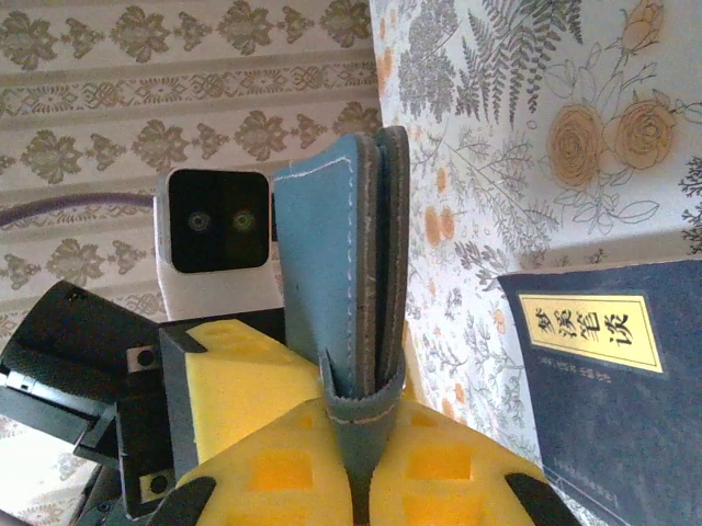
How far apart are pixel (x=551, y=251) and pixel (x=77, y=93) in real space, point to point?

598 mm

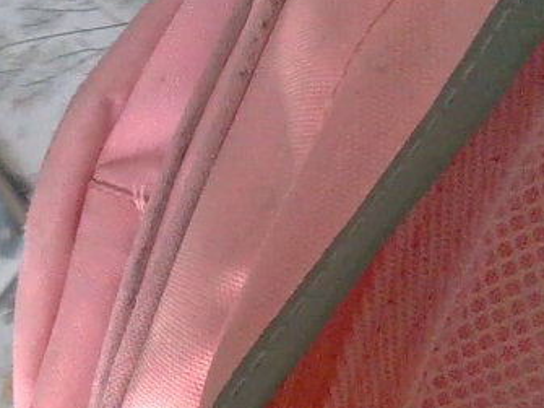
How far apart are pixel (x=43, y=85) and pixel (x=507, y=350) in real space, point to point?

254 mm

